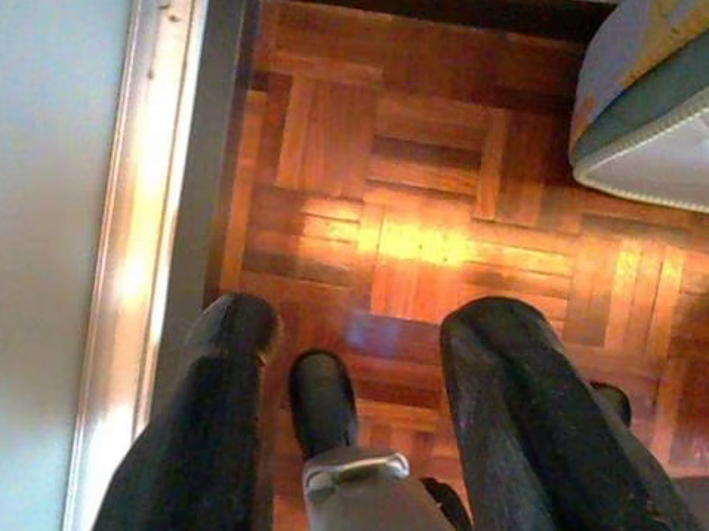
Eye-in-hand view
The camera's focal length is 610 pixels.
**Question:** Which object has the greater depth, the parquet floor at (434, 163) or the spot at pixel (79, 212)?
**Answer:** the parquet floor at (434, 163)

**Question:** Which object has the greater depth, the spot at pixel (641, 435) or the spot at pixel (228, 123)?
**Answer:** the spot at pixel (641, 435)

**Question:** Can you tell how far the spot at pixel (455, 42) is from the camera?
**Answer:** ~67.8 centimetres

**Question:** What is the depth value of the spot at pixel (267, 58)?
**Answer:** ~66.2 centimetres

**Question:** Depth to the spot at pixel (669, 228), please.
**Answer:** ~69.4 centimetres

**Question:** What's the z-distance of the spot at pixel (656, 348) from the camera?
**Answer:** ~69.4 centimetres

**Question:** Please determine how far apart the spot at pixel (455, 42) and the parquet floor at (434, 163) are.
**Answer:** ~13.4 centimetres

